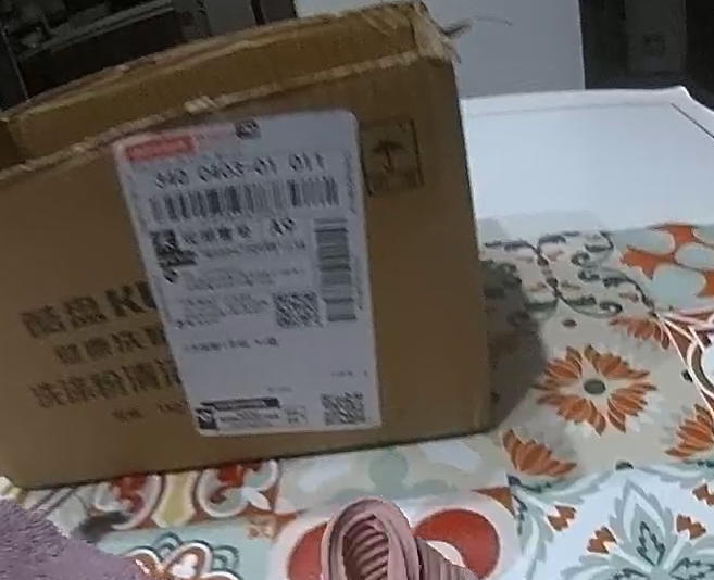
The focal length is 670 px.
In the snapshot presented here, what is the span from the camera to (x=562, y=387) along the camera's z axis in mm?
278

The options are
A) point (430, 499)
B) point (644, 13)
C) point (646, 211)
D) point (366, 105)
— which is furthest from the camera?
point (644, 13)

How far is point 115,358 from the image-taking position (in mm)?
240

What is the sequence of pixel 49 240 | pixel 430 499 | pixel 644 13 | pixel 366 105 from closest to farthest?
pixel 366 105 < pixel 49 240 < pixel 430 499 < pixel 644 13

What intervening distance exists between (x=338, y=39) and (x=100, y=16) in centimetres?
360.8

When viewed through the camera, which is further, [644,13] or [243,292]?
[644,13]

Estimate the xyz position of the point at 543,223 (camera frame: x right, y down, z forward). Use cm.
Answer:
(11.4, -4.5, 40.7)

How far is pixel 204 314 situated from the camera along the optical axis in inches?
9.03

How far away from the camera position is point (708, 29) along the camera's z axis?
2862mm

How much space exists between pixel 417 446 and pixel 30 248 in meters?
0.166

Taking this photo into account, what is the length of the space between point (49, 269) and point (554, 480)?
0.198m

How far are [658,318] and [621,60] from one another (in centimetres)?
340.9

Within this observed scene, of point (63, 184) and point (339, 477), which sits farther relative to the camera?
point (339, 477)

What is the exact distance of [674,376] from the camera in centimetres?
27.0

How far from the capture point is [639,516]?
0.212 metres

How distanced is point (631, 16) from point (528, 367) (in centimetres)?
340.6

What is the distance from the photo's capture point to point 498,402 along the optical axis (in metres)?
0.277

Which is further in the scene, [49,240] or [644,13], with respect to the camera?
[644,13]

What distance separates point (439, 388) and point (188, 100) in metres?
0.197

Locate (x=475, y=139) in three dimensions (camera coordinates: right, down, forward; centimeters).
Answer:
(9.6, -12.9, 54.7)

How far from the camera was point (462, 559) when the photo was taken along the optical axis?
21.3 centimetres

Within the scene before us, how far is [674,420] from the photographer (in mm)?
248

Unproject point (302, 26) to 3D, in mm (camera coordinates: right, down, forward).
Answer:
(-26, -131, 312)
